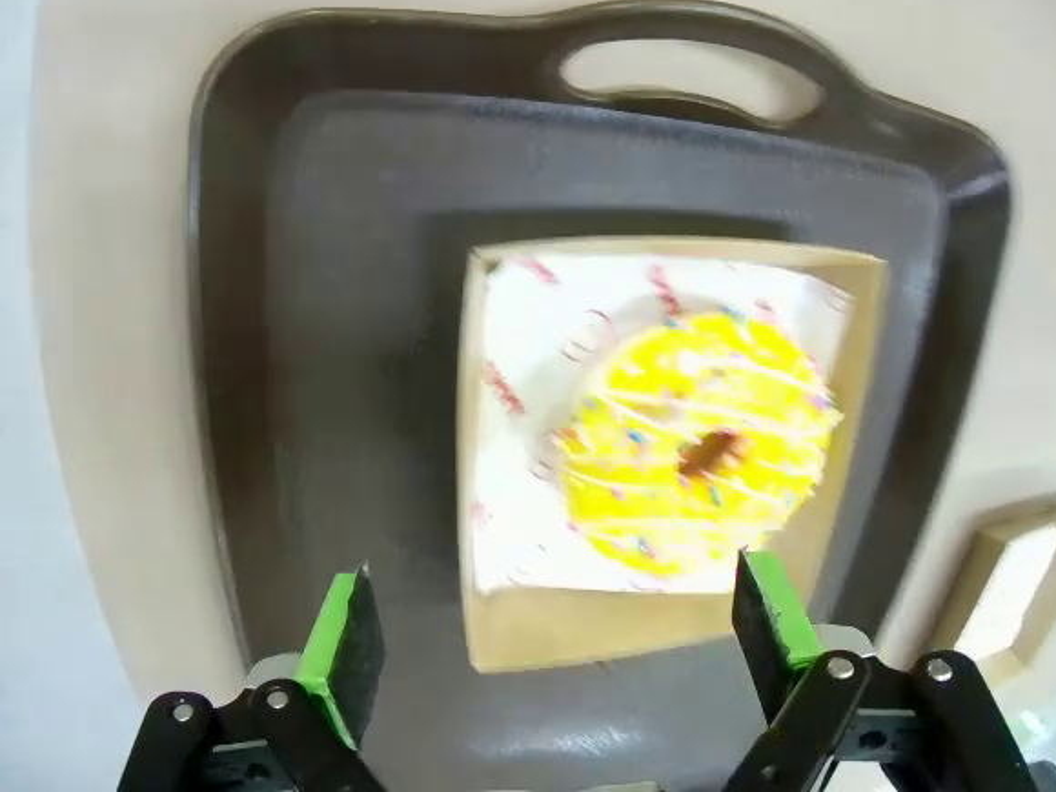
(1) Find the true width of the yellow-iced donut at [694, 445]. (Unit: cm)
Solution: 8.9 centimeters
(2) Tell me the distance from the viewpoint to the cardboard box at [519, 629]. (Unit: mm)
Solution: 227 millimeters
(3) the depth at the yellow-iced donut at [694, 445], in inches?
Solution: 7.8 inches
